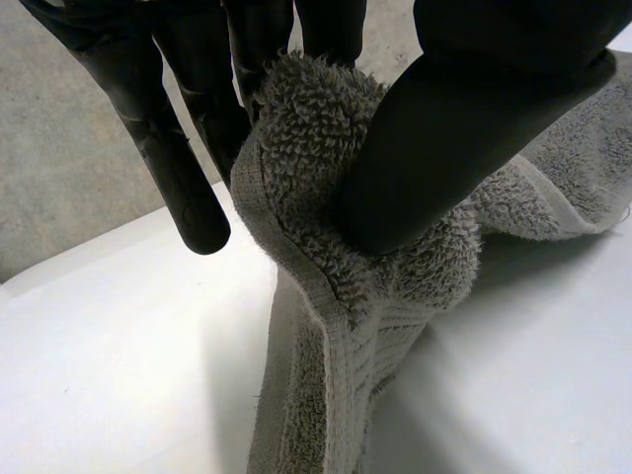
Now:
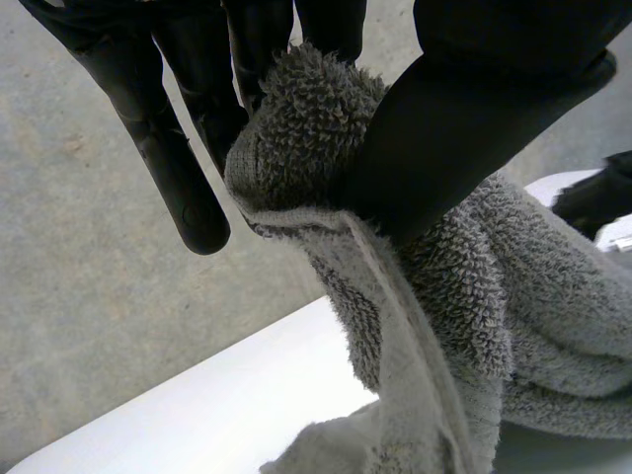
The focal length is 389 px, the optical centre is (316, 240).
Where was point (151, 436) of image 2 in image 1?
[143, 242]
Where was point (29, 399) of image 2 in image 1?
[24, 212]
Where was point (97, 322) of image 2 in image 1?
[85, 140]
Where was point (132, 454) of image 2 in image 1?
[125, 254]
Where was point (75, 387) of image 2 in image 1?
[69, 206]
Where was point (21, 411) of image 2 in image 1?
[18, 223]
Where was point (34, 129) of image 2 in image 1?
out of view
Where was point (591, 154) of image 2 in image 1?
out of view
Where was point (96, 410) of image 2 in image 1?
[92, 230]
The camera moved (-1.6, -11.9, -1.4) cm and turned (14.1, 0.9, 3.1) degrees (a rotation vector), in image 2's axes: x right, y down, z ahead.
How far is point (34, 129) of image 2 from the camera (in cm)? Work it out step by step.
In image 1: out of view, so can't triangulate
Depth by eye ~ 57.1 cm
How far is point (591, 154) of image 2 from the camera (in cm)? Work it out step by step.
In image 1: out of view, so can't triangulate
Depth by eye ~ 97.2 cm
